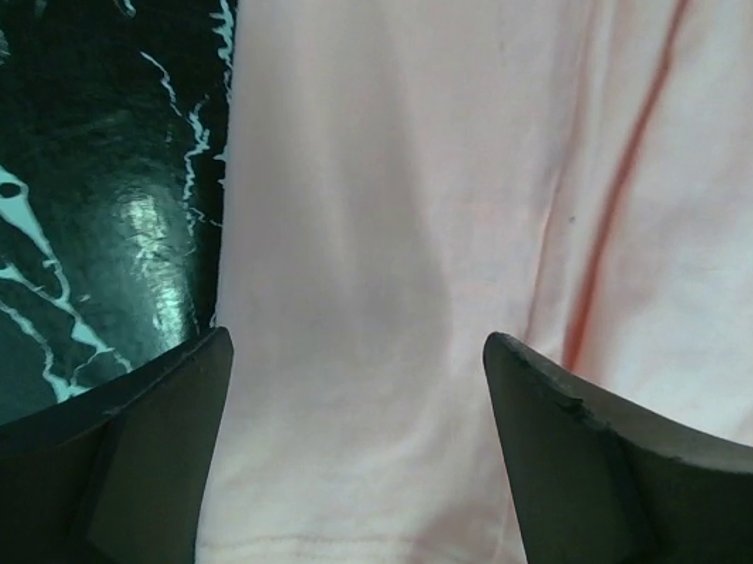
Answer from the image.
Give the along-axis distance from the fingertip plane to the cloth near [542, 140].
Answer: 7cm
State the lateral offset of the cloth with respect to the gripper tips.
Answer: Right by 6cm
